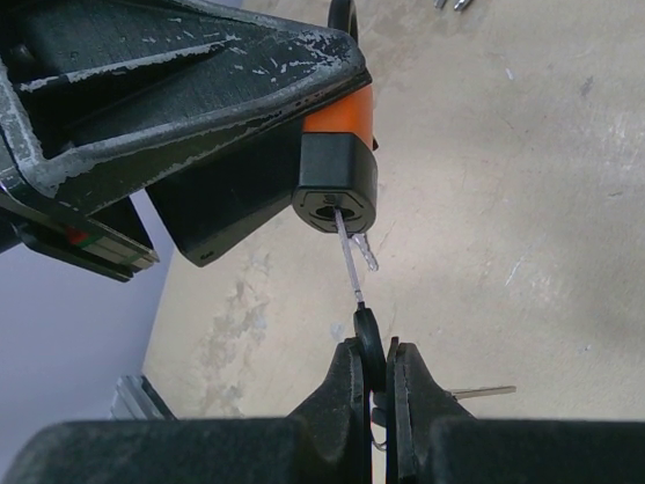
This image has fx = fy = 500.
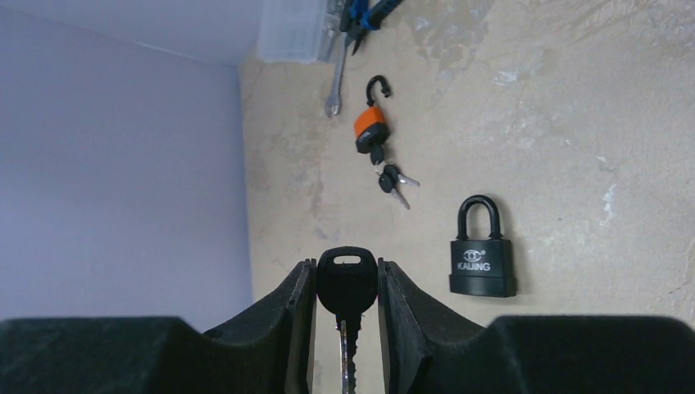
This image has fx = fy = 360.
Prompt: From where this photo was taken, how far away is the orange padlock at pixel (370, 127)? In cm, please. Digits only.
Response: 42.5

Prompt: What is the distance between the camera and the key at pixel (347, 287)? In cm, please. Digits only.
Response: 14.2

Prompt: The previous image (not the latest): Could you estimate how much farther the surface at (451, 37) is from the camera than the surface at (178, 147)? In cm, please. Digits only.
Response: 21.4

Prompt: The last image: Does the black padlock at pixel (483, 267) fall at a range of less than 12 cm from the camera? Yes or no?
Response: No.

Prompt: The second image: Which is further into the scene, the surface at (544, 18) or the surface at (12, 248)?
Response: surface at (12, 248)

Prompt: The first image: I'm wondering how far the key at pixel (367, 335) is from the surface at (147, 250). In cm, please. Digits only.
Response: 7.8

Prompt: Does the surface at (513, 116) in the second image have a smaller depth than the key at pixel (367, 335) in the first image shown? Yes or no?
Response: No.

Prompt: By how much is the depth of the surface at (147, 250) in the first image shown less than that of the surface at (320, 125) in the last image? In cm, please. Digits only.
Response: 38.7

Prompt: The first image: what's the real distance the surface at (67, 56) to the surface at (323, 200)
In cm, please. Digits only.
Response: 7.3

